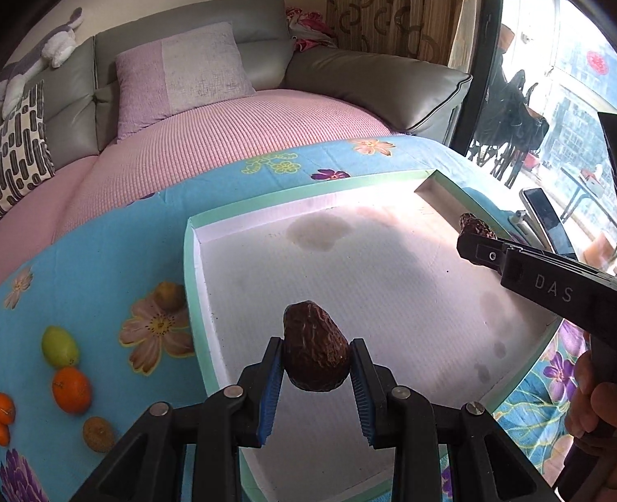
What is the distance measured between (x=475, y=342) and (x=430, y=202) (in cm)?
18.0

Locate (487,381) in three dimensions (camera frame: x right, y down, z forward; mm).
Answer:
(136, 94, 135)

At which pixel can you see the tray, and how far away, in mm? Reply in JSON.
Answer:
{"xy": [192, 284], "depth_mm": 162}

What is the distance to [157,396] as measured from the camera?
129 mm

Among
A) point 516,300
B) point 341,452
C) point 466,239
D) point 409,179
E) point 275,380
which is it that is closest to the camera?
point 275,380

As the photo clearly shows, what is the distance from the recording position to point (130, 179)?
332 mm

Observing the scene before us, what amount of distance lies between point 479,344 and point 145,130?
752 millimetres

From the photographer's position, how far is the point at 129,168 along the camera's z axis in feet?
1.16

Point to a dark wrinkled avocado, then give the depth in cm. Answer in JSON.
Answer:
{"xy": [315, 350], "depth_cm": 10.1}

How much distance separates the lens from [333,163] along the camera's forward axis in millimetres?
332

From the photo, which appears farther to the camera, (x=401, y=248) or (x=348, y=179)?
(x=348, y=179)

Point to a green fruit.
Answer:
[59,345]

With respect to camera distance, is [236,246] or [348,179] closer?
[236,246]

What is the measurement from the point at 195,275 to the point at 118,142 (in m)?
0.62

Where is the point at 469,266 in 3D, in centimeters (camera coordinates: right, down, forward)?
(15.9, 1.1, 21.1)

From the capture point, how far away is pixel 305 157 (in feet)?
1.12

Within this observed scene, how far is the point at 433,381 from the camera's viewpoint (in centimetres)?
13.9

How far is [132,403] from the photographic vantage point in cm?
12.2

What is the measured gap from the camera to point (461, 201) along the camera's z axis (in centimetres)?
25.9

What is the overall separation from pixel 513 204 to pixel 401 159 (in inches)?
8.14
